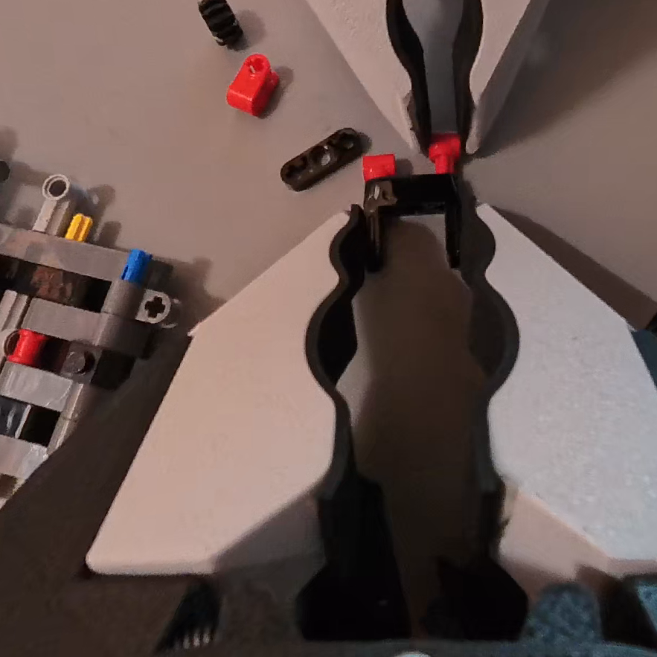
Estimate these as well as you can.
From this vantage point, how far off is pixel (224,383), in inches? 3.5 in
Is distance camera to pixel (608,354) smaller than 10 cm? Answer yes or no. yes
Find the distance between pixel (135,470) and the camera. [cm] 7.9 cm
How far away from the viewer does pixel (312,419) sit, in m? 0.082 m
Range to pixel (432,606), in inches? 5.3 in
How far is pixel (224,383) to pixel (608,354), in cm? 5.6 cm
